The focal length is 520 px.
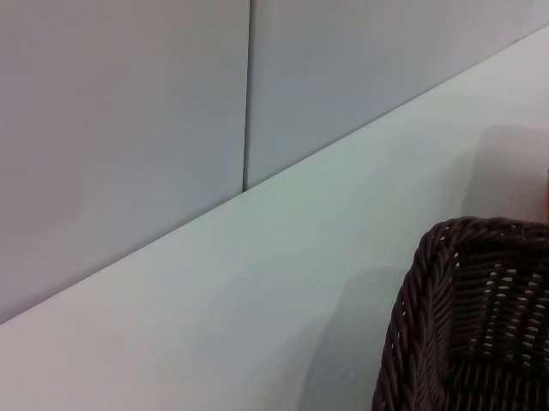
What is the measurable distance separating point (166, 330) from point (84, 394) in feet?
0.212

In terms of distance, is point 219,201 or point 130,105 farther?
point 219,201

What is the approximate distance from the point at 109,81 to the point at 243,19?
99mm

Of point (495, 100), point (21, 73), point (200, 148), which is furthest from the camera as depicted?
point (495, 100)

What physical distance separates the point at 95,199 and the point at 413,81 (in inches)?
14.84

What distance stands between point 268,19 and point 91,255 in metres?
0.208

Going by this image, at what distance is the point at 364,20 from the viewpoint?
17.21 inches

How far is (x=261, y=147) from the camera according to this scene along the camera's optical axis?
1.448 ft

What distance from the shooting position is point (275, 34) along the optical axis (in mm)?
372

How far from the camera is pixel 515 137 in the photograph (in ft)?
1.807

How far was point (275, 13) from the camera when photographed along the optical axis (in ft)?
1.180

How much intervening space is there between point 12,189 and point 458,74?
526mm

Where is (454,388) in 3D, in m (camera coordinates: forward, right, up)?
(0.334, 0.117, -0.115)

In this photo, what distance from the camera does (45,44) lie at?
26.0cm

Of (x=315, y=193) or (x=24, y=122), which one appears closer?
(x=24, y=122)

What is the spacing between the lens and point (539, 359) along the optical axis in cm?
33.4

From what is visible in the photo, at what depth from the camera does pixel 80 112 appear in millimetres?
297

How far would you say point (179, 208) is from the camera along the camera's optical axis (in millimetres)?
413

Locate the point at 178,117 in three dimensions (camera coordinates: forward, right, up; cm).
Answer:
(35.3, -6.1, 6.1)

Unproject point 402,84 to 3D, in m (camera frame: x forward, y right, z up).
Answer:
(0.557, 0.142, 0.131)

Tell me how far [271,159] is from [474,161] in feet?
0.678

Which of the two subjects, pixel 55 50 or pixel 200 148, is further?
pixel 200 148

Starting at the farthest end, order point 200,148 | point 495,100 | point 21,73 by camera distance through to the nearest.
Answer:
point 495,100 → point 200,148 → point 21,73
